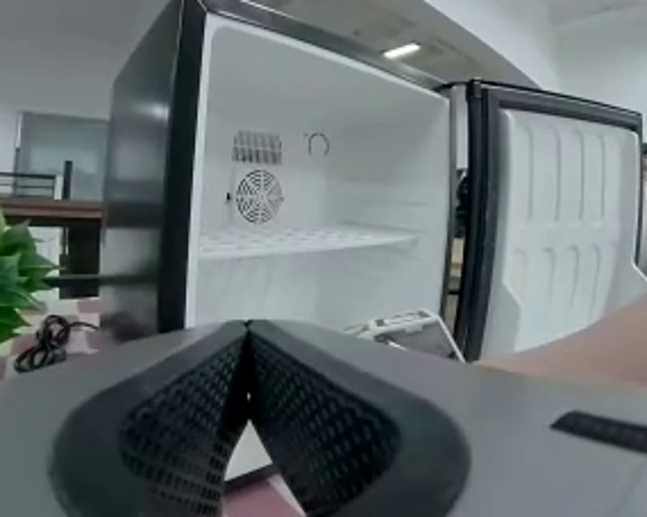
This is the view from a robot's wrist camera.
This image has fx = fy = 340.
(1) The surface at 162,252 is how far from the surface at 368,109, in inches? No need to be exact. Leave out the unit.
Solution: 14
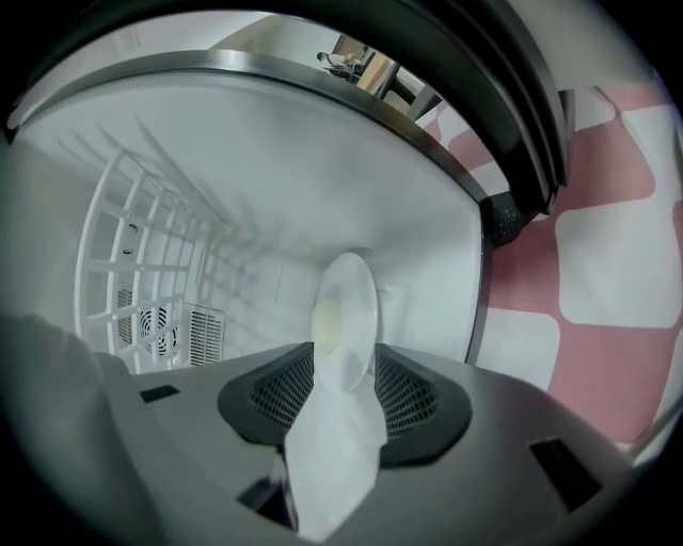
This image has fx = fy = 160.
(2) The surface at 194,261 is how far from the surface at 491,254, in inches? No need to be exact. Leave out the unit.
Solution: 13
